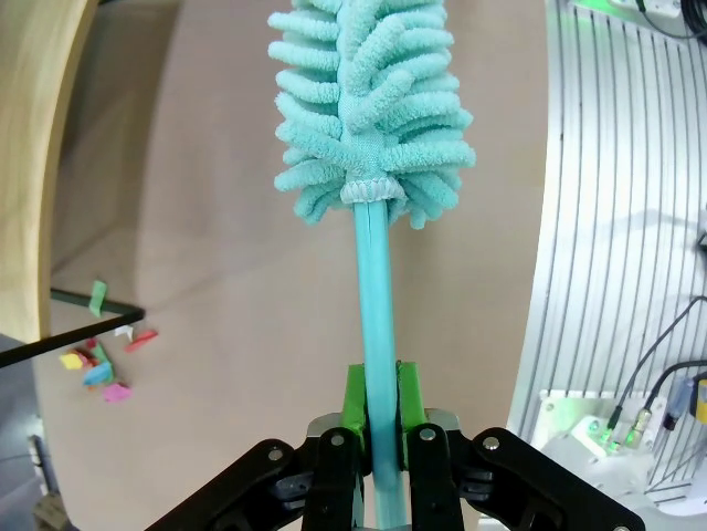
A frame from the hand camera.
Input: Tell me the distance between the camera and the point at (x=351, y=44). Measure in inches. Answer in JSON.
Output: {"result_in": 3.9}
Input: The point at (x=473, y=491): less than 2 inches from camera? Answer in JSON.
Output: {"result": false}
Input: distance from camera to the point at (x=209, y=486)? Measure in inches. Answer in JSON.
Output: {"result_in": 3.4}
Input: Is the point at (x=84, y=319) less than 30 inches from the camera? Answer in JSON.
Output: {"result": true}
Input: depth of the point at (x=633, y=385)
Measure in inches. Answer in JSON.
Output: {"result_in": 19.4}
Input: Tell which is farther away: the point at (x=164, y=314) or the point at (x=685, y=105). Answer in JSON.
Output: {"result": "point at (x=685, y=105)"}
